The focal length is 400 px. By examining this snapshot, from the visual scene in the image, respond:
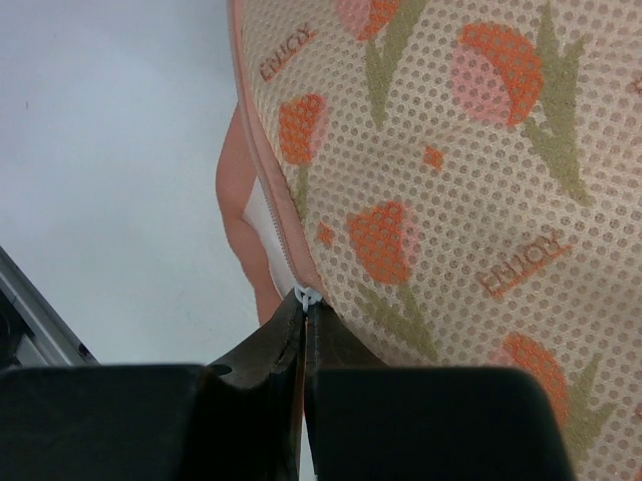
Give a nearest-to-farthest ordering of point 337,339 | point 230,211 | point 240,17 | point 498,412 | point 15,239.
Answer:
1. point 498,412
2. point 337,339
3. point 240,17
4. point 230,211
5. point 15,239

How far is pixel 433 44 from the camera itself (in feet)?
0.372

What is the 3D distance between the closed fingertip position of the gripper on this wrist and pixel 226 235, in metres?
0.078

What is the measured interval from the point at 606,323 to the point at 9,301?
0.362 meters

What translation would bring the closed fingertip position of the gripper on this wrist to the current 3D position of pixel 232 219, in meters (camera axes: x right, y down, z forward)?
(-0.042, -0.031, 0.056)

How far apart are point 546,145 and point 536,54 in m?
0.025

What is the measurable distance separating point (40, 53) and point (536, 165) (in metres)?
0.329

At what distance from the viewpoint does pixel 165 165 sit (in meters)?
0.227

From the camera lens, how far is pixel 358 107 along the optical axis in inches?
4.70

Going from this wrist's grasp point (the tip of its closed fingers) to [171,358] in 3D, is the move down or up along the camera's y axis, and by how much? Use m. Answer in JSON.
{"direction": "down", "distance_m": 0.047}

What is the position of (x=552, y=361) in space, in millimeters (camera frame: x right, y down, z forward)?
(57, 29, 98)

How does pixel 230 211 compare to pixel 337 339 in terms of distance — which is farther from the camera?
pixel 230 211

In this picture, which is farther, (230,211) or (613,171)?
(230,211)

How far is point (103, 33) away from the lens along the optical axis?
0.249 meters

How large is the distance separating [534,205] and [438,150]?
29 mm

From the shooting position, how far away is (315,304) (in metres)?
0.120

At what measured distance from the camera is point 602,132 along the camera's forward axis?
0.326ft

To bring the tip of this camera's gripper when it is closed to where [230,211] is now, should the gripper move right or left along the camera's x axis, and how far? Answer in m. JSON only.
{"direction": "left", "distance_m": 0.043}

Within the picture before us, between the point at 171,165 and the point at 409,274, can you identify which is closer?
the point at 409,274

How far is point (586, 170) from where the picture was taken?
9.9cm

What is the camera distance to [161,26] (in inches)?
8.97

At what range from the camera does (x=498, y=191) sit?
10.5 cm

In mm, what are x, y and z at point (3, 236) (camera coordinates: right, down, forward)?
(-242, -5, 297)

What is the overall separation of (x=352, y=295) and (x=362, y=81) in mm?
64

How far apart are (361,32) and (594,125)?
7.0cm

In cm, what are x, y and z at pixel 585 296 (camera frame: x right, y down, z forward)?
(6.4, 1.3, 9.6)

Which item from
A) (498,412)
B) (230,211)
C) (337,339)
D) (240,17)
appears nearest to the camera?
(498,412)
